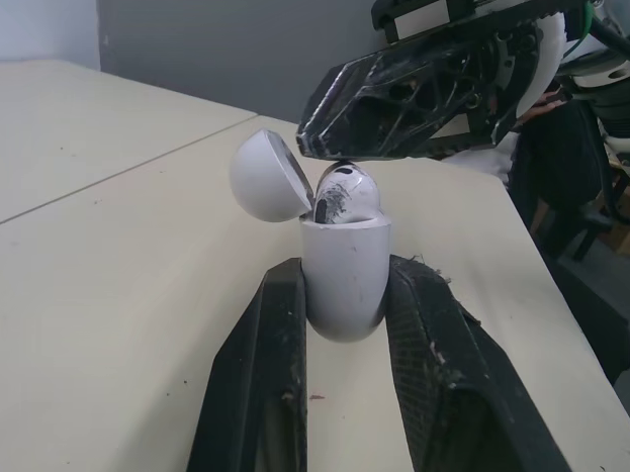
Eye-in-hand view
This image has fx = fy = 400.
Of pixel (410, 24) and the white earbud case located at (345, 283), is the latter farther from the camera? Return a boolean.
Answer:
false
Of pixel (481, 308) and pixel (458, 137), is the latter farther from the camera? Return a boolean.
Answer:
false
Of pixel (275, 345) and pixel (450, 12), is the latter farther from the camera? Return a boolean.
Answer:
true
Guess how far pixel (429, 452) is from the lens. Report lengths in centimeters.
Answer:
approx. 6.5 cm
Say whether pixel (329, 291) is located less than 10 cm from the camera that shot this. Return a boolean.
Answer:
true
